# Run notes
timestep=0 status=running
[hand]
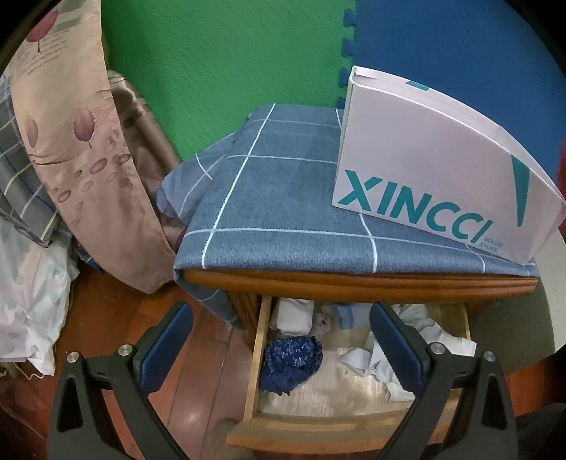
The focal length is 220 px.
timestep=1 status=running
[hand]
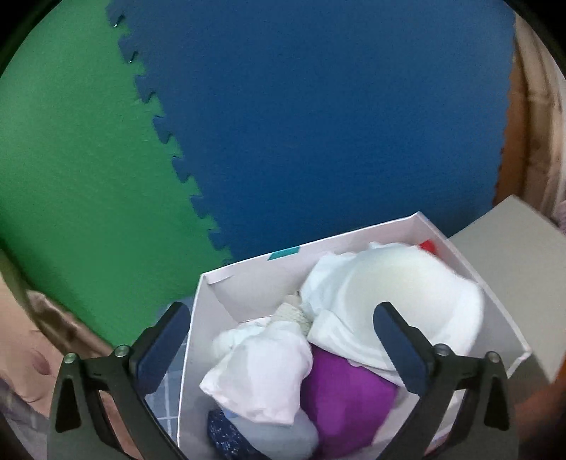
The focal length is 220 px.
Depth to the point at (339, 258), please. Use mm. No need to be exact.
240
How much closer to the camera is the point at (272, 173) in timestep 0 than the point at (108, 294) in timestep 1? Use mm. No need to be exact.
159
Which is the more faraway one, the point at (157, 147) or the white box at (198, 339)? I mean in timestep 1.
point at (157, 147)
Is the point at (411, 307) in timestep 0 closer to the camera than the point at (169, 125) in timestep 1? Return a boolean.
False
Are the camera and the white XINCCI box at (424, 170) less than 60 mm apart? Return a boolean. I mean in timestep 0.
False
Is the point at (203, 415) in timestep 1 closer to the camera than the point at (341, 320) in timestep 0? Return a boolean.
True
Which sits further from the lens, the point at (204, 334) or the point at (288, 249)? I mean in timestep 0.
point at (204, 334)
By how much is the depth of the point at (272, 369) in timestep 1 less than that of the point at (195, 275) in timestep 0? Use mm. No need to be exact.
36
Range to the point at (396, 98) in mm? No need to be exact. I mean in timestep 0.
106
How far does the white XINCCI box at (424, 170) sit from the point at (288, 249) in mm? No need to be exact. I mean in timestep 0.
123
